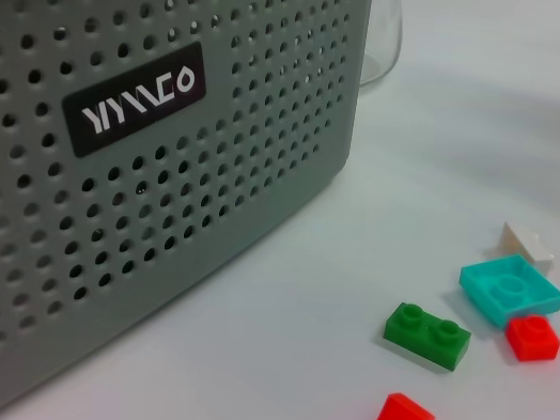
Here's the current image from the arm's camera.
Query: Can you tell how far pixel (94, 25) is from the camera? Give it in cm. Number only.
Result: 19.6
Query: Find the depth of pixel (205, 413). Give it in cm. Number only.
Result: 24.3
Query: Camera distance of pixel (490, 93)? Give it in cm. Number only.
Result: 49.6
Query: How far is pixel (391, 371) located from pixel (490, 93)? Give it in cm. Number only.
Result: 30.4
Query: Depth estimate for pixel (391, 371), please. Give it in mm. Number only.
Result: 262
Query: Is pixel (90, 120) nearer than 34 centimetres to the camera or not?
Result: yep
